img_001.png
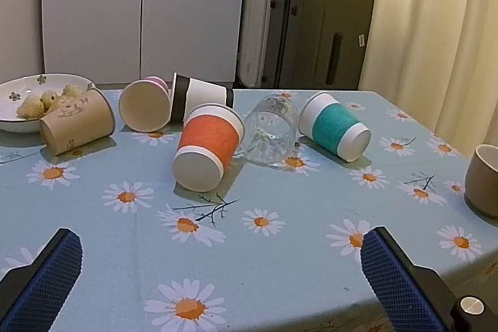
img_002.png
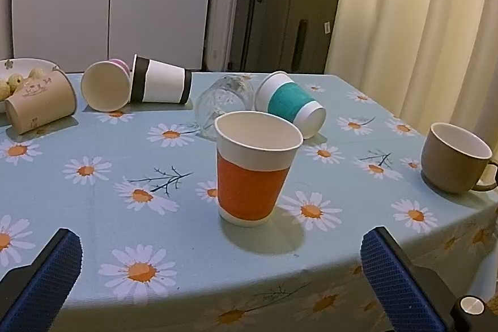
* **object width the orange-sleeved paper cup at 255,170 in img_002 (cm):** 6.4
